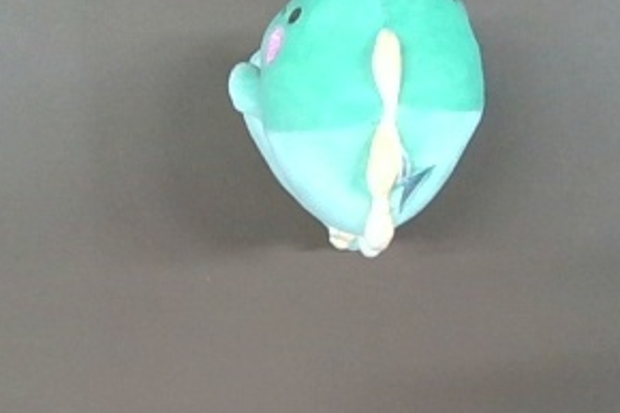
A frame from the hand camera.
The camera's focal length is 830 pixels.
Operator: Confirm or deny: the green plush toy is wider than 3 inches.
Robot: Yep
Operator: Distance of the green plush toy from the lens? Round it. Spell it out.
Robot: Fourteen inches
